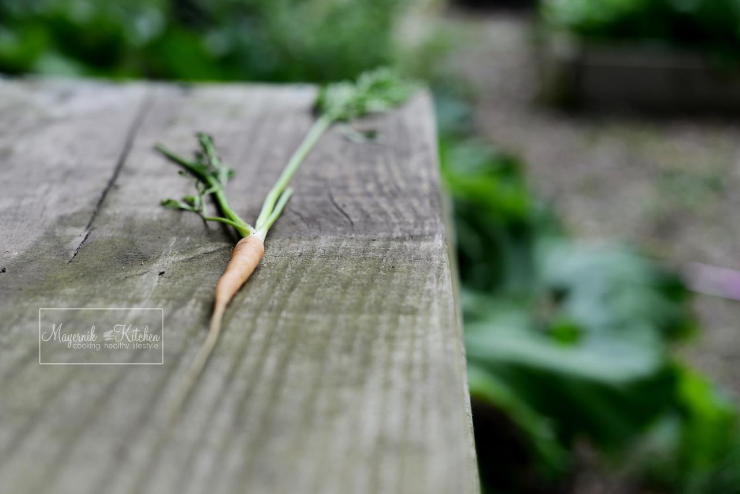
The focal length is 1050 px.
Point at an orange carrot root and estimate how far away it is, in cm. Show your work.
Location: (222, 298)
Edge pixels: (170, 424), (254, 235)
Size in the image = sqrt((254 - 170)^2 + (424 - 235)^2) = 207 px
Real size: about 6.2 cm
Distance = focal length * real size / size in the image = 1050 * 6.2 / 207 = 31.4 cm
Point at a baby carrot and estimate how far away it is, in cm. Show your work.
Location: (274, 202)
Edge pixels: (171, 421), (381, 69)
Size in the image = sqrt((381 - 171)^2 + (421 - 69)^2) = 410 px
Real size: about 15.4 cm
Distance = focal length * real size / size in the image = 1050 * 15.4 / 410 = 39.4 cm
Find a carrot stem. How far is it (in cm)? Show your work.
Location: (291, 170)
Edge pixels: (256, 227), (325, 114)
Size in the image = sqrt((325 - 256)^2 + (227 - 114)^2) = 132 px
Real size: about 5.1 cm
Distance = focal length * real size / size in the image = 1050 * 5.1 / 132 = 40.6 cm
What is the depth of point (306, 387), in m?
0.28
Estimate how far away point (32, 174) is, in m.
0.40
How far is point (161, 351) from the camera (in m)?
0.30
